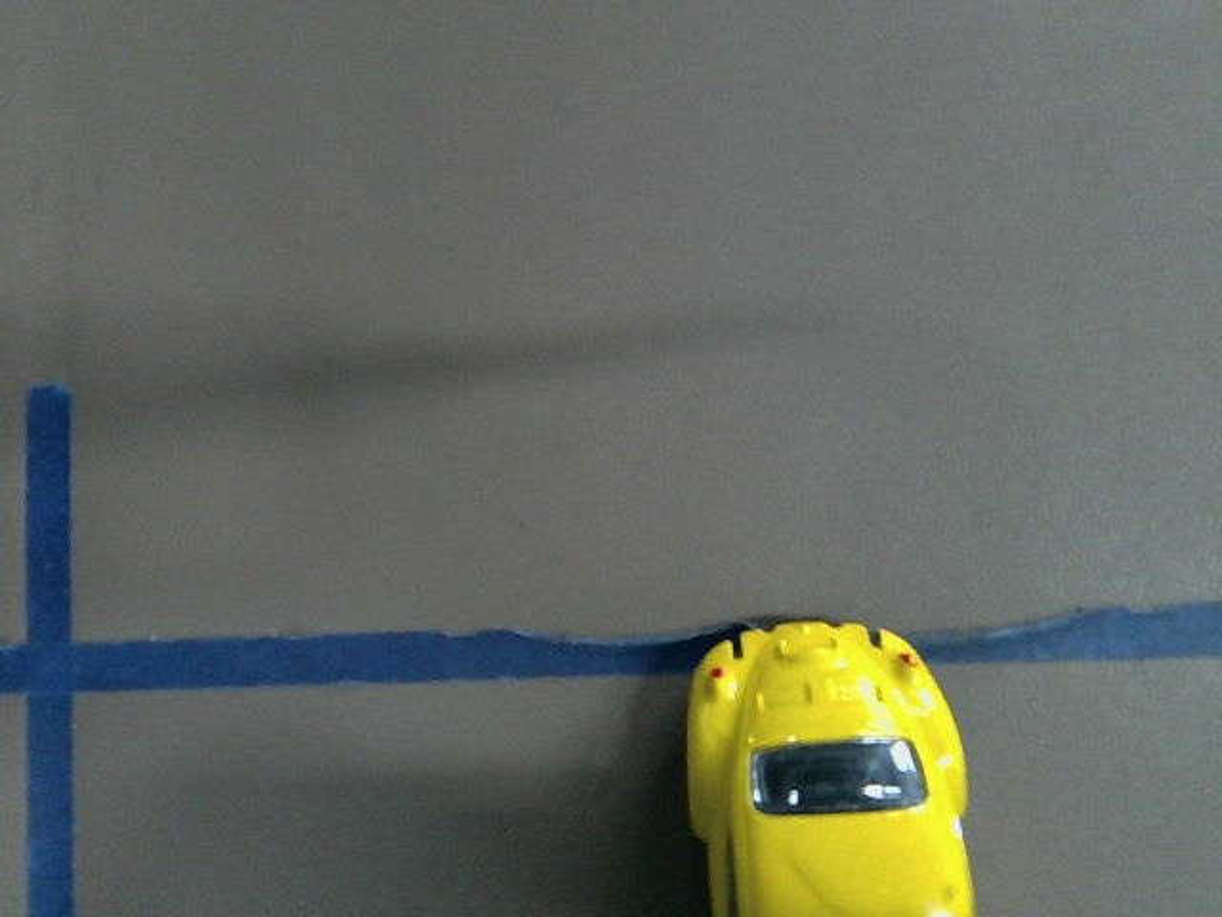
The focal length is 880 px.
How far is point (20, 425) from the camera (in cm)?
18.7
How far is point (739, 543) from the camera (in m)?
0.174
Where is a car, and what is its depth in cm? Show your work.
Position in the image: (825, 749)
Opposite edges: (688, 768), (965, 768)
Apparent span = 965 - 688 = 277 px
Real span: about 4.5 cm
Depth = focal length * real span / apparent span = 880 * 4.5 / 277 = 14.3 cm
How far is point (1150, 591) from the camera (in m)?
0.167
